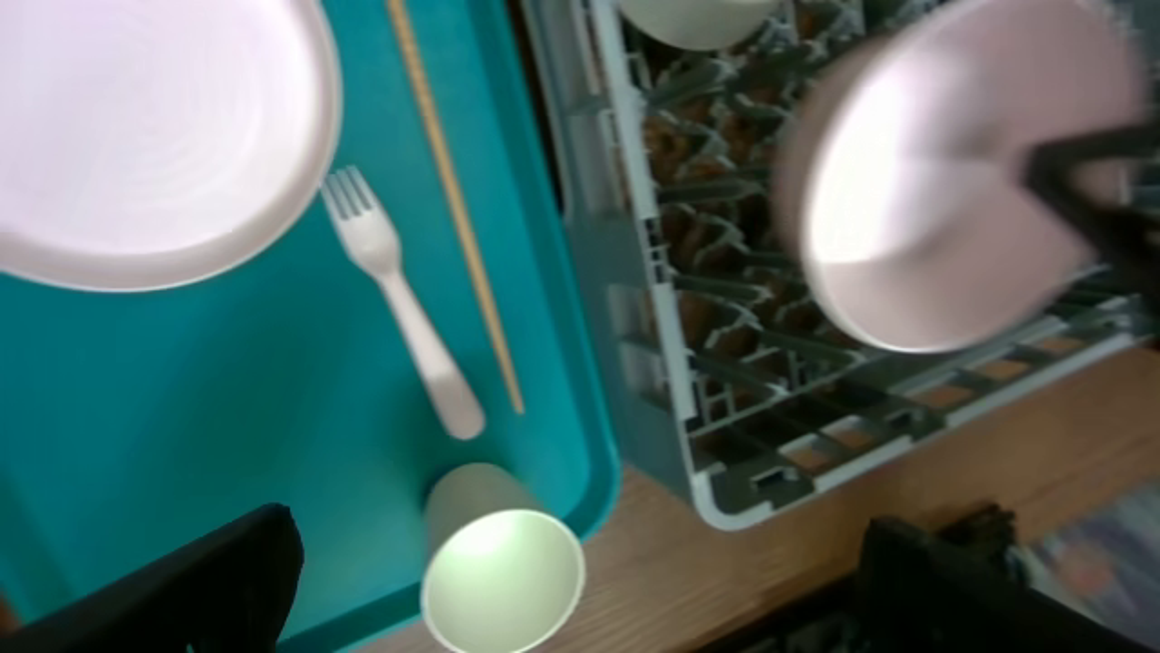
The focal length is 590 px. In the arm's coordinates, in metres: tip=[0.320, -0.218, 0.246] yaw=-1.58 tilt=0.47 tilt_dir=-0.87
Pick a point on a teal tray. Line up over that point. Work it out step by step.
Teal tray: pixel (214, 398)
Where the gripper would land: (419, 325)
Gap right in the picture ~ -0.101 m
Gap up in the picture ~ -0.034 m
Picture right, in the arm's axes = (cos(yaw), sin(yaw)) = (cos(-1.58), sin(-1.58)) = (-0.009, -1.000)
Picture up, in the arm's axes = (-sin(yaw), cos(yaw)) = (1.000, -0.009)
Move = gap right * picture right + gap up * picture up = -0.101 * (-0.009, -1.000) + (-0.034) * (1.000, -0.009) = (-0.033, 0.101) m
New position = tip + move = (0.320, -0.218) + (-0.033, 0.101) = (0.287, -0.117) m
Distance to move = sqrt((-0.033)**2 + 0.101**2) = 0.106 m
Lined up before the move (within 0.02 m)? 0.106 >= 0.02, so no
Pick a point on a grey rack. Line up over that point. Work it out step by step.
Grey rack: pixel (707, 345)
Where the gripper would land: (419, 325)
Gap right in the picture ~ 0.176 m
Gap up in the picture ~ -0.020 m
Picture right, in the arm's axes = (cos(yaw), sin(yaw)) = (cos(-1.58), sin(-1.58)) = (-0.009, -1.000)
Picture up, in the arm's axes = (-sin(yaw), cos(yaw)) = (1.000, -0.009)
Move = gap right * picture right + gap up * picture up = 0.176 * (-0.009, -1.000) + (-0.020) * (1.000, -0.009) = (-0.022, -0.176) m
New position = tip + move = (0.320, -0.218) + (-0.022, -0.176) = (0.298, -0.394) m
Distance to move = sqrt((-0.022)**2 + (-0.176)**2) = 0.177 m
Lined up before the move (within 0.02 m)? 0.177 >= 0.02, so no
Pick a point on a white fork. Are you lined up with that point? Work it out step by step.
White fork: pixel (368, 234)
Where the gripper would land: (419, 325)
Gap right in the picture ~ -0.023 m
Gap up in the picture ~ 0.048 m
Picture right, in the arm's axes = (cos(yaw), sin(yaw)) = (cos(-1.58), sin(-1.58)) = (-0.009, -1.000)
Picture up, in the arm's axes = (-sin(yaw), cos(yaw)) = (1.000, -0.009)
Move = gap right * picture right + gap up * picture up = -0.023 * (-0.009, -1.000) + 0.048 * (1.000, -0.009) = (0.048, 0.023) m
New position = tip + move = (0.320, -0.218) + (0.048, 0.023) = (0.368, -0.195) m
Distance to move = sqrt(0.048**2 + 0.023**2) = 0.053 m
Lined up (within 0.02 m)? 0.053 >= 0.02, so no
